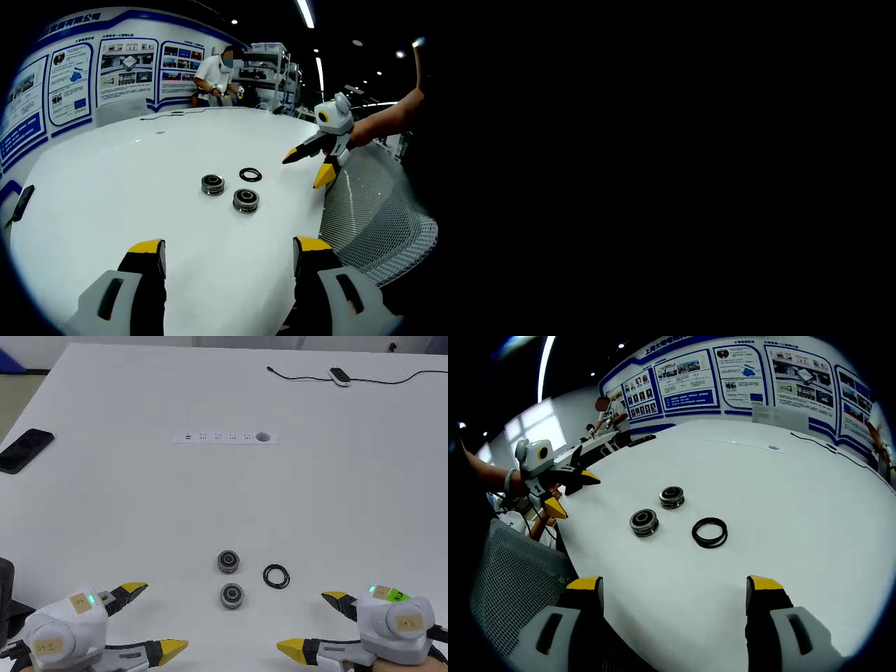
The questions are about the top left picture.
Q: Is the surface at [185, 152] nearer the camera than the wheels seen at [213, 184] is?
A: Nope.
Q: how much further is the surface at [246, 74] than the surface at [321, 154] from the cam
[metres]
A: 1.792m.
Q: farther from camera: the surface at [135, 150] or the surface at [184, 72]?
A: The surface at [184, 72].
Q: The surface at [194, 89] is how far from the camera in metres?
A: 2.517m.
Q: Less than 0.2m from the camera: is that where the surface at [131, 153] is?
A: Nope.
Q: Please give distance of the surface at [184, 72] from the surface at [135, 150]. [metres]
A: 2.499m.
